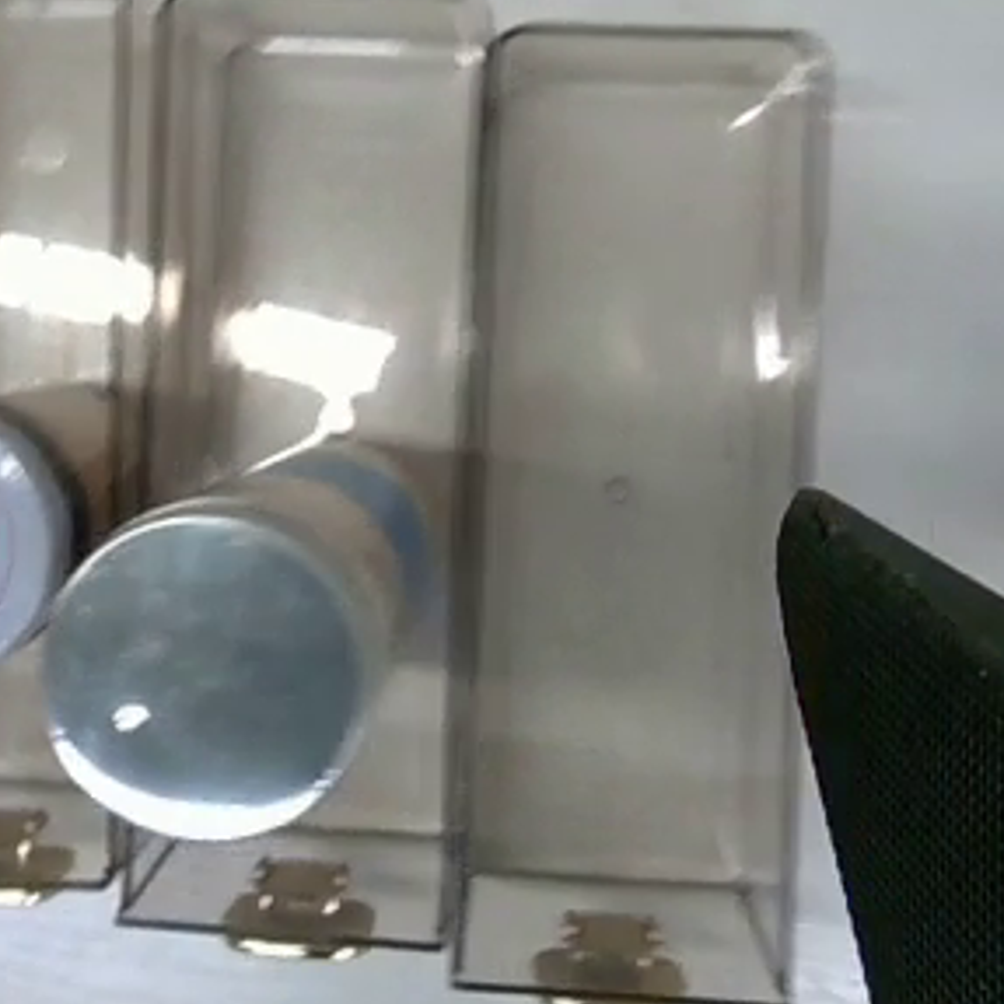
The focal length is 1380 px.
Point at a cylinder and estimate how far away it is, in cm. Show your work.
Location: (215, 648)
Endpoints: (187, 502), (313, 801)
Apparent size = sqrt((313 - 187)^2 + (801 - 502)^2) = 324 px
Physical size: about 5.5 cm
Depth = focal length * physical size / apparent size = 1380 * 5.5 / 324 = 23.4 cm
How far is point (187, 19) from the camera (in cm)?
38.7
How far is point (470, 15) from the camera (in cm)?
38.2
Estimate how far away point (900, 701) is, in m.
0.110
